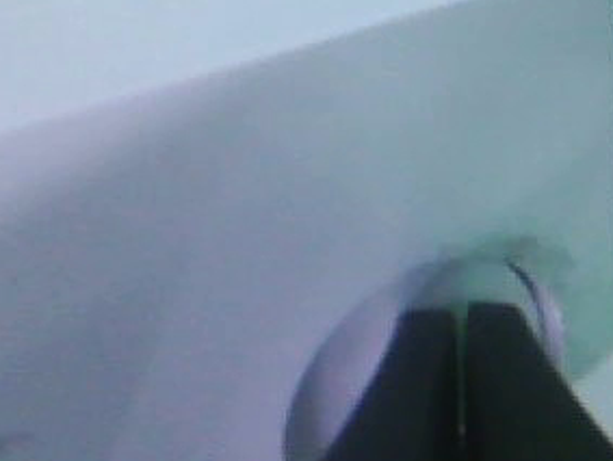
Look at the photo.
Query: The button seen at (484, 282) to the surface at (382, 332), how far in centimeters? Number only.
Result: 1.3
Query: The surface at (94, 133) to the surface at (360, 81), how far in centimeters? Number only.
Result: 2.5
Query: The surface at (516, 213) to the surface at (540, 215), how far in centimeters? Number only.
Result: 0.3
